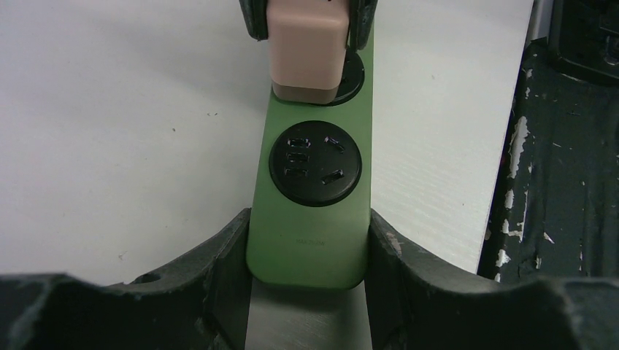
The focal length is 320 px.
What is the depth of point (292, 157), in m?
0.124
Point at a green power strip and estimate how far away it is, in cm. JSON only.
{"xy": [308, 240], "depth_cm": 11.5}
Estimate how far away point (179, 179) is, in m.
0.160
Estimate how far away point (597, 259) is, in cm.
15.4
